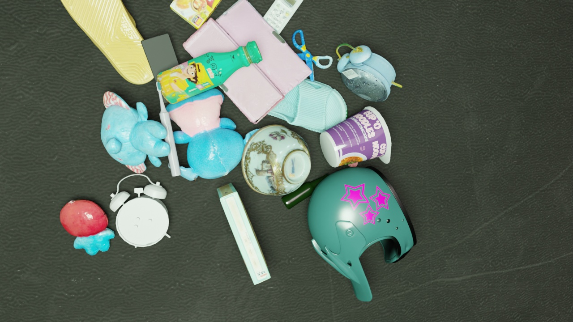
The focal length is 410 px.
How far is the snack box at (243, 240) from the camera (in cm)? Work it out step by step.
Opposite edges: (224, 185), (263, 281)
Actual size ≈ 22.3 cm
Size in pixels = √((263 − 224)² + (281 − 185)²) = 104 px
Distance from the camera = focal length × actual size ÷ size in pixels = 410 × 22.3 ÷ 104 = 87.9 cm
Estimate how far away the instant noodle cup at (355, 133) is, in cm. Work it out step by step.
Opposite edges: (319, 136), (390, 136)
Actual size ≈ 15.8 cm
Size in pixels = 390 − 319 = 71 px
Distance from the camera = focal length × actual size ÷ size in pixels = 410 × 15.8 ÷ 71 = 91.2 cm
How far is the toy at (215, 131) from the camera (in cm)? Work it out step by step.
Opposite edges: (205, 91), (224, 175)
Actual size ≈ 18.5 cm
Size in pixels = √((224 − 205)² + (175 − 91)²) = 86 px
Distance from the camera = focal length × actual size ÷ size in pixels = 410 × 18.5 ÷ 86 = 88.2 cm
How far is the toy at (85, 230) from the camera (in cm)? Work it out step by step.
Opposite edges: (73, 200), (101, 251)
Actual size ≈ 12.4 cm
Size in pixels = √((101 − 73)² + (251 − 200)²) = 58 px
Distance from the camera = focal length × actual size ÷ size in pixels = 410 × 12.4 ÷ 58 = 87.7 cm
